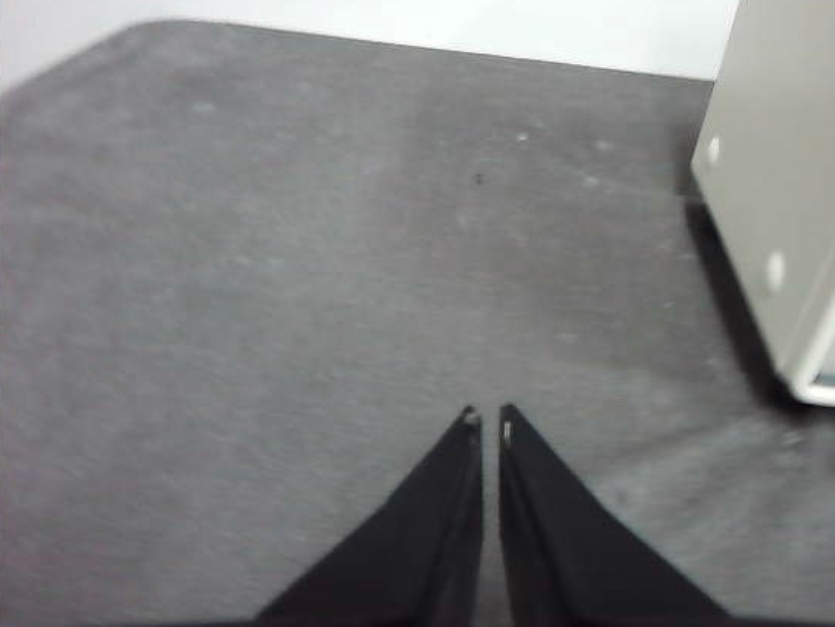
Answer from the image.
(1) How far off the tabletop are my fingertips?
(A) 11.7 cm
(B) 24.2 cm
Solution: A
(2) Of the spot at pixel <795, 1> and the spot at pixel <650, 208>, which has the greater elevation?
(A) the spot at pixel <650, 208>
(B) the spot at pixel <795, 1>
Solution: B
